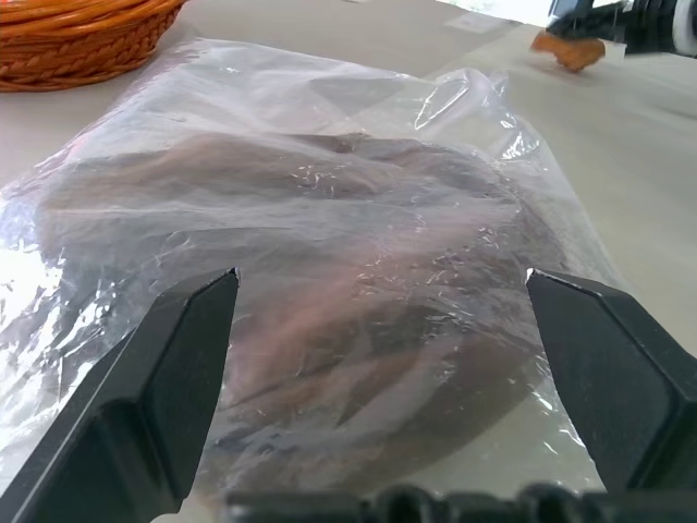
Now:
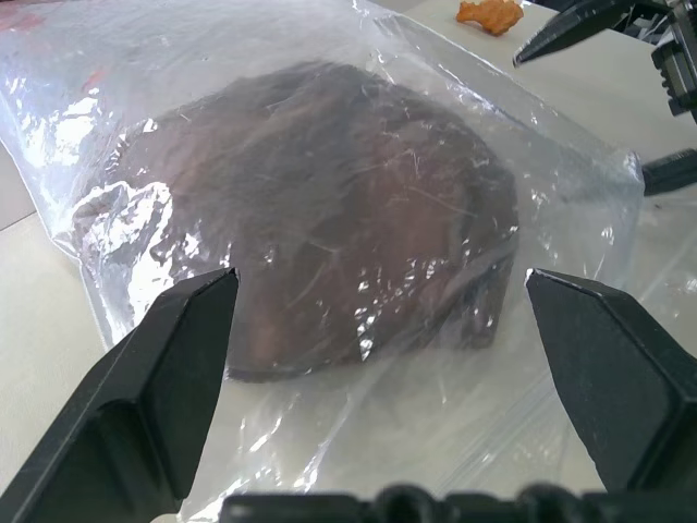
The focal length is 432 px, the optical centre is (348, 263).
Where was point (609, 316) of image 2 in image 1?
on the gripper
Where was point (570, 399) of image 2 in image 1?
on the gripper
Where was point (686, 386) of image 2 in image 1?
on the gripper
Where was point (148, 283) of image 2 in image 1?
hidden
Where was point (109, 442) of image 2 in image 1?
on the gripper
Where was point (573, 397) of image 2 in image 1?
on the gripper
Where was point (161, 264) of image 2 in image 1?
hidden
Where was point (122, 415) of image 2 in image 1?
on the gripper
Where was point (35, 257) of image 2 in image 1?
hidden
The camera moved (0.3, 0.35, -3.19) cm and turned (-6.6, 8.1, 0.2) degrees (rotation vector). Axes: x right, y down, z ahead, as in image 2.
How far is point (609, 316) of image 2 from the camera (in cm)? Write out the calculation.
Same point in image 1: it moves with the camera, so can't triangulate
Depth ≈ 7.4 cm
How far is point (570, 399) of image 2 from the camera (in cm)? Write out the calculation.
Same point in image 1: it moves with the camera, so can't triangulate
Depth ≈ 8.4 cm
